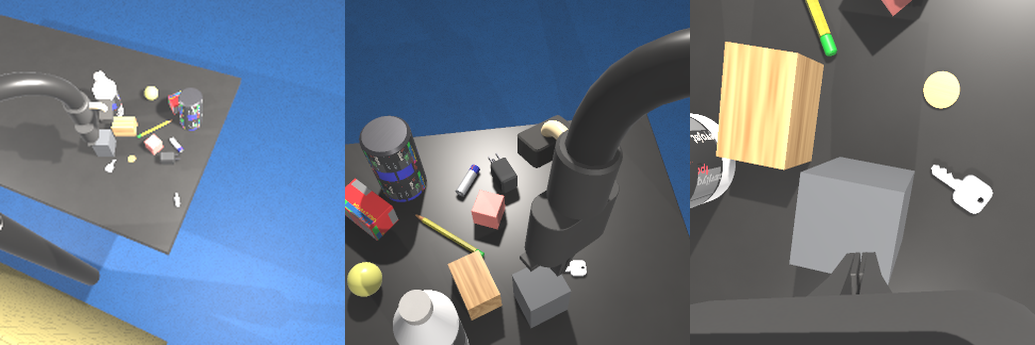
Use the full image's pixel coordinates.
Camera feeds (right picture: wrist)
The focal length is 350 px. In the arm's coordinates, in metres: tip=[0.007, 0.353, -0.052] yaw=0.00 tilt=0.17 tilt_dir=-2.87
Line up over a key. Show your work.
Key: pixel (966, 189)
Spot straight below the gripper: (876, 244)
Offset right in the picture ≈ 0.047 m
Offset up in the picture ≈ 0.013 m
Picture right, in the arm's axes = (cos(yaw), sin(yaw)) = (cos(0.00), sin(0.00)) = (1.000, 0.000)
Picture up, in the arm's axes = (-sin(yaw), cos(yaw)) = (0.000, 1.000)
Move = offset right × picture right + offset up × picture up = 0.047 × (1.000, 0.000) + 0.013 × (0.000, 1.000) = (0.047, 0.013) m
Goal = tip + move = (0.007, 0.353) + (0.047, 0.013) = (0.054, 0.366) m
Length of the move = √(0.047² + 0.013²) = 0.049 m
Lined up to begin with (within 0.02 m)? 0.049 ≥ 0.02, so no
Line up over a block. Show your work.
Block: pixel (849, 213)
Spot straight below the gripper: (876, 244)
Offset right in the picture ≈ -0.012 m
Offset up in the picture ≈ 0.015 m
Picture right, in the arm's axes = (cos(yaw), sin(yaw)) = (cos(0.00), sin(0.00)) = (1.000, 0.000)
Picture up, in the arm's axes = (-sin(yaw), cos(yaw)) = (0.000, 1.000)
Move = offset right × picture right + offset up × picture up = -0.012 × (1.000, 0.000) + 0.015 × (0.000, 1.000) = (-0.012, 0.015) m
Goal = tip + move = (0.007, 0.353) + (-0.012, 0.015) = (-0.005, 0.368) m
Length of the move = √((-0.012)² + 0.015²) = 0.019 m
Lined up to begin with (within 0.02 m)? 0.019 < 0.02, so yes
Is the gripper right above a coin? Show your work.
Coin: pixel (941, 89)
Spot straight below the gripper: (876, 244)
Offset right in the picture ≈ 0.032 m
Offset up in the picture ≈ 0.077 m
Picture right, in the arm's axes = (cos(yaw), sin(yaw)) = (cos(0.00), sin(0.00)) = (1.000, 0.000)
Picture up, in the arm's axes = (-sin(yaw), cos(yaw)) = (0.000, 1.000)
Move = offset right × picture right + offset up × picture up = 0.032 × (1.000, 0.000) + 0.077 × (0.000, 1.000) = (0.032, 0.077) m
Goal = tip + move = (0.007, 0.353) + (0.032, 0.077) = (0.039, 0.430) m
Length of the move = √(0.032² + 0.077²) = 0.083 m
Lined up (within 0.02 m)? 0.083 ≥ 0.02, so no
